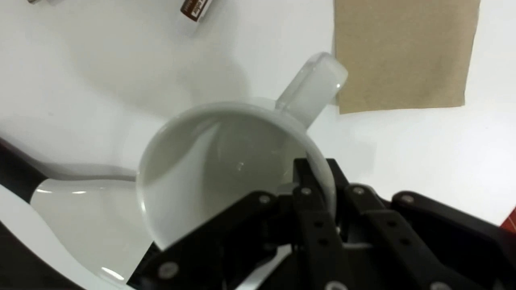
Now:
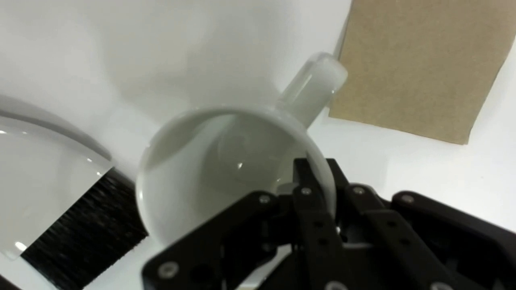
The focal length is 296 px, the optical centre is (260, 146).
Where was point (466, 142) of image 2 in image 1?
[463, 103]
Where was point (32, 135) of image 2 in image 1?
[112, 185]
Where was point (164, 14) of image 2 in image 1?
[188, 67]
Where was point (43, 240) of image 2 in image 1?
[138, 264]
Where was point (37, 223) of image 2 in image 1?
[131, 252]
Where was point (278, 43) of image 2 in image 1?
[283, 65]
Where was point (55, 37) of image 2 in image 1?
[111, 106]
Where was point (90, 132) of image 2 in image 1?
hidden
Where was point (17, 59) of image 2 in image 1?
[86, 130]
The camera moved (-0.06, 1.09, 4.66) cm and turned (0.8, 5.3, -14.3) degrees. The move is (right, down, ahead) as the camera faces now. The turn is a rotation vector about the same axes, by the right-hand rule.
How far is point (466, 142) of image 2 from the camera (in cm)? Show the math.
Same point in image 1: (463, 103)
Lens distortion: small
Without the rotation = (463, 103) rotated by (-0.8, -5.3, 14.3) degrees = (429, 155)
Parallax in x = 429 - 466 = -37 px
Pixels from centre = 429 - 260 = 169 px
Depth = (focal length × move right - pixels from centre × move ahead) / parallax = (296 × (-0.06) - 169 × 4.66) / (-37) = (-17.76 - 787.54) / (-37) = -805.3 / (-37) = 21.8 cm
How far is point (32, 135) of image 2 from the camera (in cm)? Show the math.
Same point in image 1: (112, 185)
Lens distortion: small
Without the rotation = (112, 185) rotated by (-0.8, -5.3, 14.3) degrees = (70, 148)
Parallax in x = 70 - 32 = 38 px
Pixels from centre = 70 - 260 = -190 px
Depth = (focal length × move right - pixels from centre × move ahead) / parallax = (296 × (-0.06) - (-190) × 4.66) / 38 = (-17.76 - (-885.4)) / 38 = 867.64 / 38 = 22.8 cm
